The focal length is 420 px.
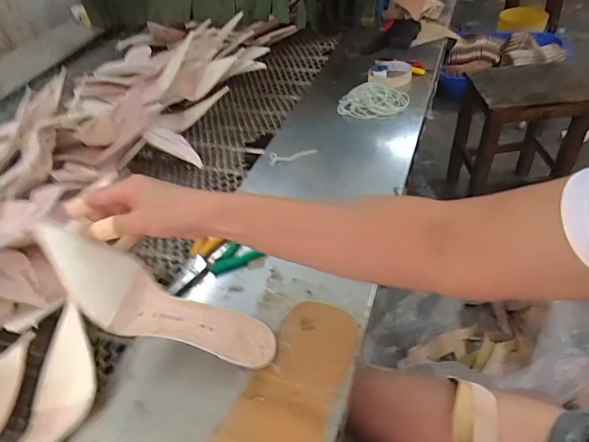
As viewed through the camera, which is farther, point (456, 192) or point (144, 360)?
point (456, 192)

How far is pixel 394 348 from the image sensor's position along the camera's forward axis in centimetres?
112.6

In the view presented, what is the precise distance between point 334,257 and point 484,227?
12.4 cm

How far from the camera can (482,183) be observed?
1.64m

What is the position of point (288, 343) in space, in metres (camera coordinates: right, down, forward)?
(-0.006, 0.127, 0.432)

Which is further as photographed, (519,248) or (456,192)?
(456,192)

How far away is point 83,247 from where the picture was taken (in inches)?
16.25

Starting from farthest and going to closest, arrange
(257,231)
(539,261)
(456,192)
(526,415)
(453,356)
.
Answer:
(456,192) → (453,356) → (526,415) → (257,231) → (539,261)

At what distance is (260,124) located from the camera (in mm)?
801

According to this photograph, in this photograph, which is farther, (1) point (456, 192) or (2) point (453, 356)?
(1) point (456, 192)

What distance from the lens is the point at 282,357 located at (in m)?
0.42

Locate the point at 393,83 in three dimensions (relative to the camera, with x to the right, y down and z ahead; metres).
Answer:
(0.186, -0.258, 0.783)

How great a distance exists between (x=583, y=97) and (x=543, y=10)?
1436 millimetres

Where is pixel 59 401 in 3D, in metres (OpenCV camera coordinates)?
(-0.233, 0.178, 0.413)

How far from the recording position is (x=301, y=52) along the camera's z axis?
38.63 inches

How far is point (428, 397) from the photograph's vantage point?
0.53m

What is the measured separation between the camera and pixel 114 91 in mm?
865

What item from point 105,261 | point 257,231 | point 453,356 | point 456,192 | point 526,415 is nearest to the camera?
point 257,231

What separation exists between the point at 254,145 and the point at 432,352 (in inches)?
27.90

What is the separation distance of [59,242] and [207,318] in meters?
0.16

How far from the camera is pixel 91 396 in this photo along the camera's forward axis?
406mm

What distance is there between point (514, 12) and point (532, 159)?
3.670 ft

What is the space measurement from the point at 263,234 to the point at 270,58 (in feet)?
2.25
